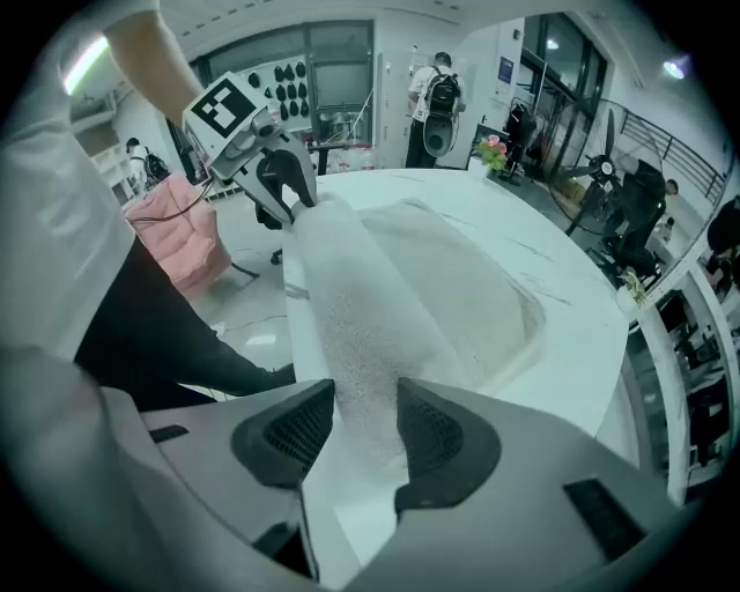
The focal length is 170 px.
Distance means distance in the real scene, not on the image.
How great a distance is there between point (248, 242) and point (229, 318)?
2.771 feet

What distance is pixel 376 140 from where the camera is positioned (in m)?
2.031

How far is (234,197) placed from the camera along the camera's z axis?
2198 mm

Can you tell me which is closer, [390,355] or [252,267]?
[390,355]

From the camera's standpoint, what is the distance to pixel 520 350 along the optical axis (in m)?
0.146

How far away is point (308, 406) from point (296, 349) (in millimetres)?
78

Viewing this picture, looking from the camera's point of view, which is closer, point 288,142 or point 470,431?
point 470,431

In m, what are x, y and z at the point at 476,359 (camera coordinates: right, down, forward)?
(0.100, 0.061, 0.142)

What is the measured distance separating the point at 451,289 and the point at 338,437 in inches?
7.25

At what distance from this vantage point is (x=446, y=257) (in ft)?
0.750

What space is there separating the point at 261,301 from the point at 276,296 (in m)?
0.106

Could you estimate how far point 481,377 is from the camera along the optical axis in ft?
0.429

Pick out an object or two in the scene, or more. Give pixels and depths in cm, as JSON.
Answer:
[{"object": "raised towel", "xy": [428, 278], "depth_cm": 20.2}]

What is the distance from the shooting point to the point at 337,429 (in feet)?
0.360

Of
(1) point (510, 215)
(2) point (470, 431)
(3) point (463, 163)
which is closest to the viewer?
(2) point (470, 431)

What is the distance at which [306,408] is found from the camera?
7.7 cm

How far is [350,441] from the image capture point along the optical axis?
104mm

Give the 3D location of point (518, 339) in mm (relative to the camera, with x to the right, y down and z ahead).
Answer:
(165, 51, 155)
